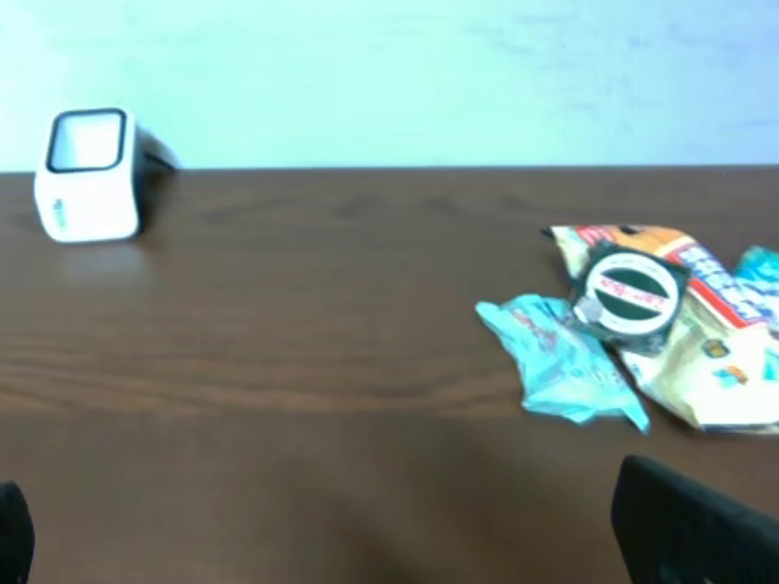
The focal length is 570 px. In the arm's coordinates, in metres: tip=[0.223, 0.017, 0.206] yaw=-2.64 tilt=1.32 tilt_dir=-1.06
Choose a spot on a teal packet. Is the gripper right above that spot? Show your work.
Teal packet: pixel (577, 387)
Where the gripper would land: below the image
Gap right in the image ≈ 0.162 m
Gap up in the image ≈ 0.198 m
Image right, in the arm's axes = (cos(yaw), sin(yaw)) = (cos(-2.64), sin(-2.64)) = (-0.877, -0.481)
Image up, in the arm's axes = (-sin(yaw), cos(yaw)) = (0.481, -0.877)
Move = gap right · image right + gap up · image up = 0.162 · (-0.877, -0.481) + 0.198 · (0.481, -0.877) = (-0.047, -0.252) m
New position = tip + move = (0.223, 0.017) + (-0.047, -0.252) = (0.176, -0.235) m
Distance to move = √((-0.047)² + (-0.252)²) = 0.256 m
Lined up (within 0.02 m)? 0.256 ≥ 0.02, so no
